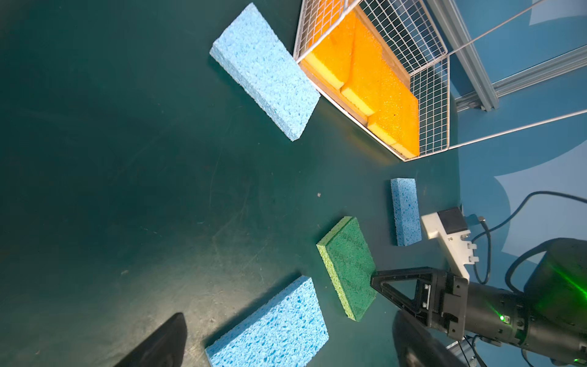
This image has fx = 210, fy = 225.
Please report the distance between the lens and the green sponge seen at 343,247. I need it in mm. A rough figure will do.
266 millimetres
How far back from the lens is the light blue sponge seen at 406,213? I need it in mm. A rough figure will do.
385 millimetres
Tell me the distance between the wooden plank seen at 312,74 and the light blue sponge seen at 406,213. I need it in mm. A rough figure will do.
285 millimetres
